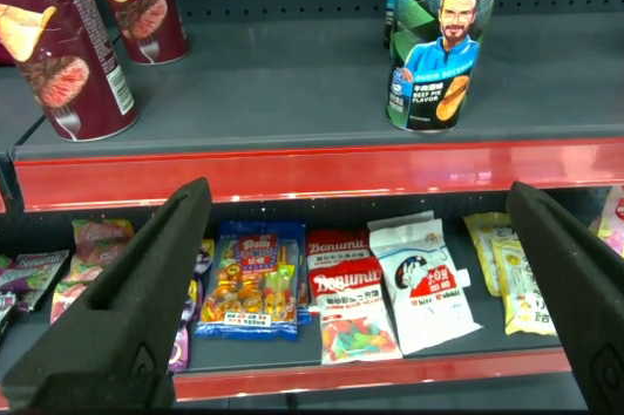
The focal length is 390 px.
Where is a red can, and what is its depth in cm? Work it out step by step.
Location: (147, 14)
Edges: (121, 32), (178, 16)
Size in the image = √((178 - 121)² + (32 - 16)²) = 59 px
Physical size ≈ 6.0 cm
Depth = focal length · physical size / size in the image = 390 · 6.0 / 59 = 39.7 cm
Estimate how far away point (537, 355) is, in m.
0.613
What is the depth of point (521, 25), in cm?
50.5
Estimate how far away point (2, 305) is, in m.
0.661
